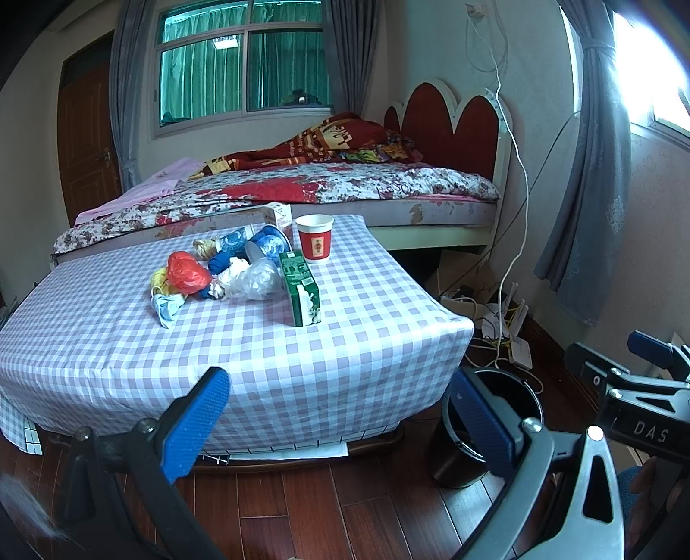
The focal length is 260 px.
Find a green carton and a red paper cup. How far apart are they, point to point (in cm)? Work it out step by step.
Green carton: at (300, 284), depth: about 34.0 cm
Red paper cup: at (315, 228), depth: about 45.8 cm
Difference in the image plane: about 10.5 cm
Depth difference = 45.8 - 34.0 = 11.8 cm
Total distance = sqrt(difference in the image plane^2 + depth difference^2) = sqrt(10.5^2 + 11.8^2) = 15.8 cm
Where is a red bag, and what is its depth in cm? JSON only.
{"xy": [188, 275], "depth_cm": 36.6}
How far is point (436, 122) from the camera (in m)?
1.239
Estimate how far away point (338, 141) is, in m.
1.433
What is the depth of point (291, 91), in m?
1.829
